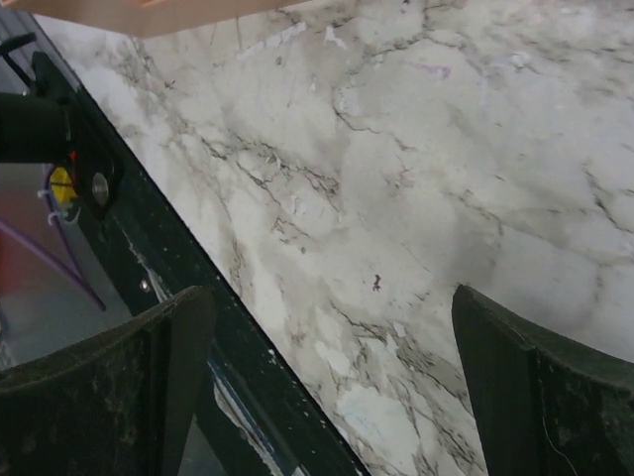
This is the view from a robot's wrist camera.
### Camera distance of point [339, 312] (cm)? Answer in JSON.
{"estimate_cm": 24.5}

### camera to point [480, 142] longer than camera to point [7, 190]? Answer in JSON.
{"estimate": false}

### depth from camera for point [606, 216]
Measure in cm. Answer in JSON.
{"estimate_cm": 15.1}

